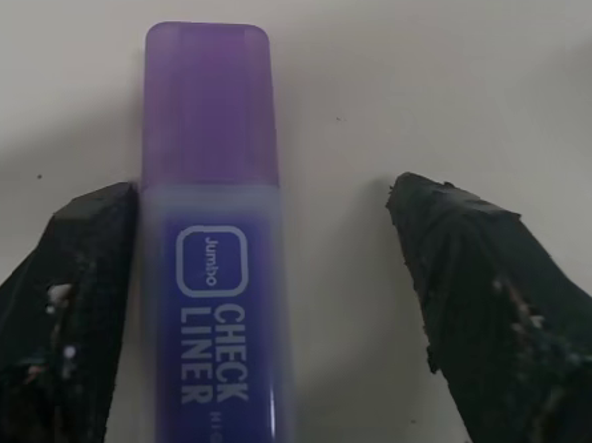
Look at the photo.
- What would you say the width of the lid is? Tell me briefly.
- The lid measures 1.0 inches across.
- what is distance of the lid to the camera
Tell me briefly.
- The depth of the lid is 3.8 inches.
